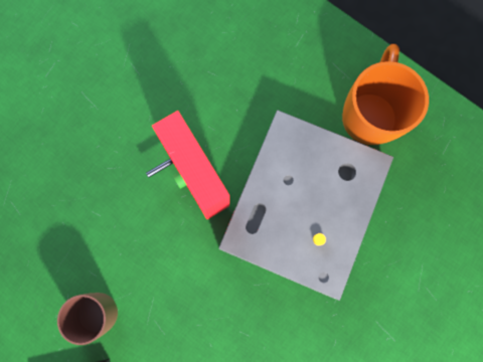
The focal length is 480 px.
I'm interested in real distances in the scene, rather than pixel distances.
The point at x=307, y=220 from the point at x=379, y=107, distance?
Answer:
0.175m
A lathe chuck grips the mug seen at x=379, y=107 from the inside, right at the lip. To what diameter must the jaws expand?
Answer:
0.073m
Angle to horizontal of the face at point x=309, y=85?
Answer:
0°
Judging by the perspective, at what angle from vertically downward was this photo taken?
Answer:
10°
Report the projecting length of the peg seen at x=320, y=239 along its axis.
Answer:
0.009m
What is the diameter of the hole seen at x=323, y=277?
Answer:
0.011m
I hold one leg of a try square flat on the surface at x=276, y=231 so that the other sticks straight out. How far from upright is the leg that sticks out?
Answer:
0°
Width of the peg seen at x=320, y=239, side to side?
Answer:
0.012m
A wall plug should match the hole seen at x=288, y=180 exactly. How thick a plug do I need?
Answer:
0.012m
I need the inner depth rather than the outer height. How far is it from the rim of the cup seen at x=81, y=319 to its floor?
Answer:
0.061m
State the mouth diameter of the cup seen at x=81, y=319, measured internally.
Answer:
0.046m
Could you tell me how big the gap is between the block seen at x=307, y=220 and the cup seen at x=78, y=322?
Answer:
0.132m
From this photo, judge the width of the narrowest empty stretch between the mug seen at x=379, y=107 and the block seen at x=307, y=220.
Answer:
0.008m
